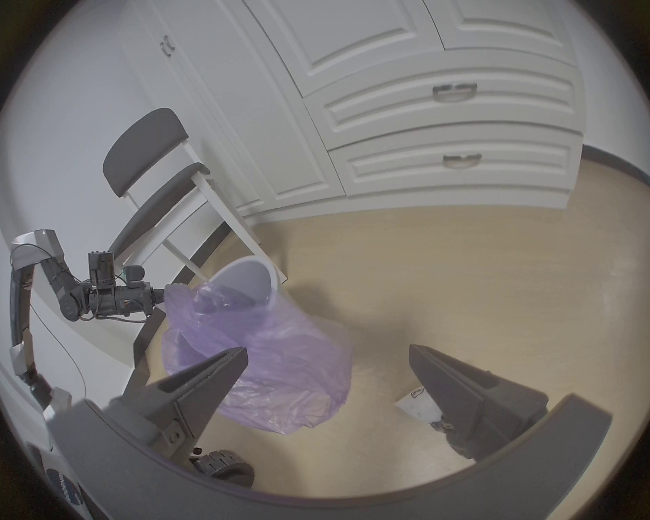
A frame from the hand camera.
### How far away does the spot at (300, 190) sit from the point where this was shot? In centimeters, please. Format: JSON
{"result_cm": 71.9}

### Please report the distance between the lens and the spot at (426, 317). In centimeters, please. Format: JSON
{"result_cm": 32.8}

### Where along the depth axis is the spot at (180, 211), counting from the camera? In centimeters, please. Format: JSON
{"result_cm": 34.8}

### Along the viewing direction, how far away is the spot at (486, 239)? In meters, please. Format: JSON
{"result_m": 0.366}

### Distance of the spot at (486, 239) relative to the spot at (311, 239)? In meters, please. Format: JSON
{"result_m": 0.586}

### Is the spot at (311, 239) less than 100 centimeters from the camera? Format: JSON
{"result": true}

